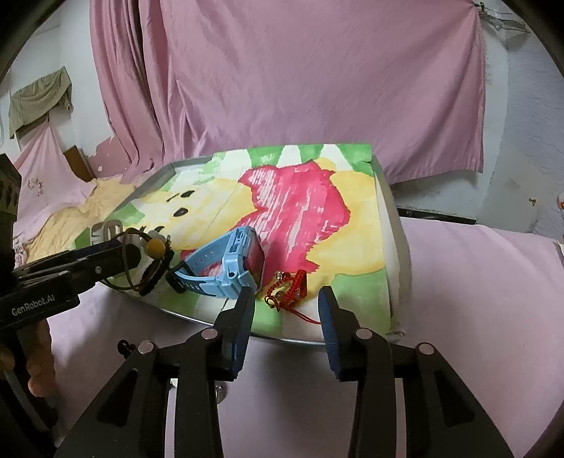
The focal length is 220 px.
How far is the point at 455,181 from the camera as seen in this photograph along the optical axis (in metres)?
0.868

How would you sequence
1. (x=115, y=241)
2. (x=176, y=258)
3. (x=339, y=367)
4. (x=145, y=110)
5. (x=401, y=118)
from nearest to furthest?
(x=339, y=367) → (x=115, y=241) → (x=176, y=258) → (x=401, y=118) → (x=145, y=110)

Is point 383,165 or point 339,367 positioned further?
point 383,165

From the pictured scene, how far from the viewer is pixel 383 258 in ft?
0.555

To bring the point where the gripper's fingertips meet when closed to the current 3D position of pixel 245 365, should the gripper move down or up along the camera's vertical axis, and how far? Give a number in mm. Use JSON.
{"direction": "down", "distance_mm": 49}

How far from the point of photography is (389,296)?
0.137 m

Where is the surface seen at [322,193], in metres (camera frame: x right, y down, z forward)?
(0.045, -0.052, 0.249)

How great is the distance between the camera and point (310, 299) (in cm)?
15.3

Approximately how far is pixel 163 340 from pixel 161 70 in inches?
45.13

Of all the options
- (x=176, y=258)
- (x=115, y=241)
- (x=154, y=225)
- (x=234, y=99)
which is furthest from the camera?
(x=234, y=99)

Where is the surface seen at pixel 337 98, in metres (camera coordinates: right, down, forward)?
(0.213, -0.548, 0.705)

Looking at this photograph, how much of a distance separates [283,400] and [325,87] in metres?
0.916

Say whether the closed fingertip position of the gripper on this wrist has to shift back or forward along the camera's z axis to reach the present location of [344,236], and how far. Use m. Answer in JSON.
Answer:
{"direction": "forward", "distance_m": 0.068}

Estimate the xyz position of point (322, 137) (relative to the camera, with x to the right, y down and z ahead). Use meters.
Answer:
(0.159, -0.412, 0.817)

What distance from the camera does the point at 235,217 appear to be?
0.242 m

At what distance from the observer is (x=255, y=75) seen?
689mm

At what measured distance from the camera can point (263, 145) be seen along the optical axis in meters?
0.858

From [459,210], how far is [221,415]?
1422 millimetres

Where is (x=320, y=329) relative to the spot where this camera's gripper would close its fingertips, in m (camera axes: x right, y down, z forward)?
(0.023, 0.025, 0.005)

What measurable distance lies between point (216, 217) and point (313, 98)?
0.738 metres

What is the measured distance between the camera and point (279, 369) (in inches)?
4.76

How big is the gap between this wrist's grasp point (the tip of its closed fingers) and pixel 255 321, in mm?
35

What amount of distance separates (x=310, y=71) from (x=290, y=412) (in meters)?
0.940

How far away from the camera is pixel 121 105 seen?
1.024 metres

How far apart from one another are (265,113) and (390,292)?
0.861 m

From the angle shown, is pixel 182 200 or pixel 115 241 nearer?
pixel 115 241
